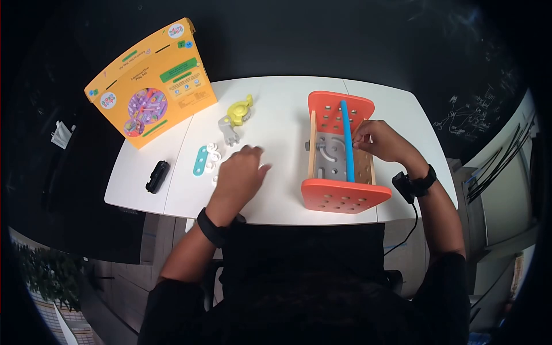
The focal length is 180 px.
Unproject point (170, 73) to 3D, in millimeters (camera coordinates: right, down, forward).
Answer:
(-325, -324, 412)

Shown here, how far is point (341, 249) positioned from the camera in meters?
0.403

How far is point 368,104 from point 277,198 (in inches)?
13.02

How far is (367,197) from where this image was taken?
29.9 cm

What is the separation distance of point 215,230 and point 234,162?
0.130 meters

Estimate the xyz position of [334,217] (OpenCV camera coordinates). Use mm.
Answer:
(147, 97, 403)

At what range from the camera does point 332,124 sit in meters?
0.458

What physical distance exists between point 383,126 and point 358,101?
0.388 feet

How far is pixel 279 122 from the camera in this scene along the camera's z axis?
542 mm

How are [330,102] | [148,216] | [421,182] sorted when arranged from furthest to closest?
[148,216] > [330,102] > [421,182]

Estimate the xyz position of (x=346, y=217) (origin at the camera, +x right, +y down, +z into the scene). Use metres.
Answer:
(0.178, 0.098, 0.398)

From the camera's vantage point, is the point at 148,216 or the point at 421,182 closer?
the point at 421,182

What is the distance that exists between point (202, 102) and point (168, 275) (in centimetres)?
56.8

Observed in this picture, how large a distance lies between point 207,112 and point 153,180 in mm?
311

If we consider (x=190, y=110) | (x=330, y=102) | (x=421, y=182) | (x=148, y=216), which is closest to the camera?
(x=421, y=182)

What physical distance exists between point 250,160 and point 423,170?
32.6 cm

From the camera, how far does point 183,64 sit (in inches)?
16.28

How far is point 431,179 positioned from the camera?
0.222 m

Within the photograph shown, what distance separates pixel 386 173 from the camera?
44.4cm

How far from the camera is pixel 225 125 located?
50.7 centimetres

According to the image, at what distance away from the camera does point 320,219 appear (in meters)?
0.400

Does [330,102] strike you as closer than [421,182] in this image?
No
